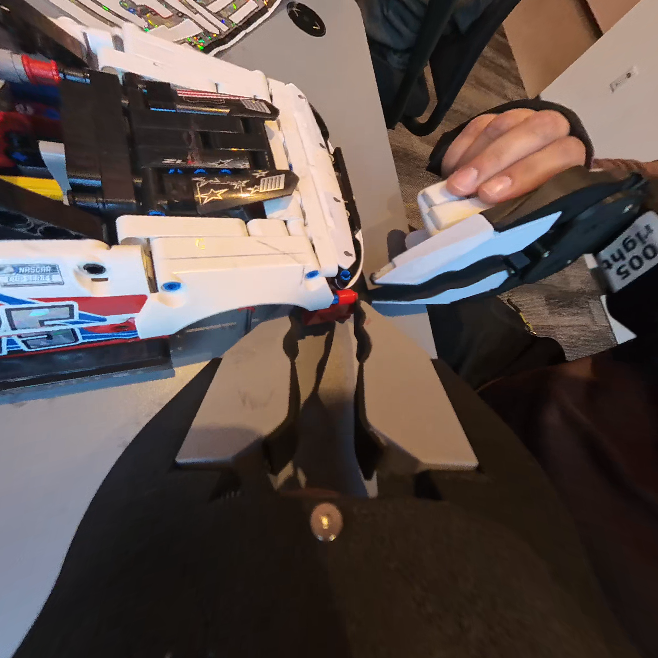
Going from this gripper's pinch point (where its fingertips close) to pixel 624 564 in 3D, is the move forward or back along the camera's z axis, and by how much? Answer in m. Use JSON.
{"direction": "forward", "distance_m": 0.026}

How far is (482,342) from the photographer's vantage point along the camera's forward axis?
335mm

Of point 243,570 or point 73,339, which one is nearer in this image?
point 243,570

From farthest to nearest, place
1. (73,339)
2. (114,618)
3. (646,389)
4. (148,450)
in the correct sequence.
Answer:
(646,389), (73,339), (148,450), (114,618)

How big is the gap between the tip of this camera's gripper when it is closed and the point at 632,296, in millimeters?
180

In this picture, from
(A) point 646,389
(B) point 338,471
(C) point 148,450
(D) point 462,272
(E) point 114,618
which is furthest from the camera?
(A) point 646,389

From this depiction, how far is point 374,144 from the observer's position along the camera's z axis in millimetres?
226

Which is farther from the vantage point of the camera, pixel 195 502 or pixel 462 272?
pixel 462 272

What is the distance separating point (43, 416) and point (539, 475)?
158 millimetres

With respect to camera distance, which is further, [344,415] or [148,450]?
[344,415]

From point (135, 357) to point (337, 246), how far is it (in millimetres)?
90

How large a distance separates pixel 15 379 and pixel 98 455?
0.038 m

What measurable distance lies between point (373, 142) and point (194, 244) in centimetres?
20.4

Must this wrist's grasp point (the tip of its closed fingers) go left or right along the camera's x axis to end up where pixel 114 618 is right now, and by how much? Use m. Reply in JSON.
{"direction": "left", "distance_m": 0.030}

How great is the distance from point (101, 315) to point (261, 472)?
0.224 feet

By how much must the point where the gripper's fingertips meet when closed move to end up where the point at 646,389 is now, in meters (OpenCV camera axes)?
(0.249, 0.063, 0.064)

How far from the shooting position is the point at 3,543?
0.090 meters

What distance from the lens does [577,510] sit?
0.664 ft

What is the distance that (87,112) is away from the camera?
84mm

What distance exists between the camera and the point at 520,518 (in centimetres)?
5.4

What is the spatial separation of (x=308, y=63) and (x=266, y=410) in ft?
0.900

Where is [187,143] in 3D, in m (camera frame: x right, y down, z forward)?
(-0.048, -0.063, 0.094)

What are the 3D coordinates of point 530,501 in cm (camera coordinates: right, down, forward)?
(4.1, 3.5, 5.6)

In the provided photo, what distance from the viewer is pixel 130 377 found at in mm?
117

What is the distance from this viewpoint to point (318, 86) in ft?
0.712

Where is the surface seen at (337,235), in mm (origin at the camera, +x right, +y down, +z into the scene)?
(4, -40, 118)

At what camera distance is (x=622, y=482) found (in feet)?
0.638
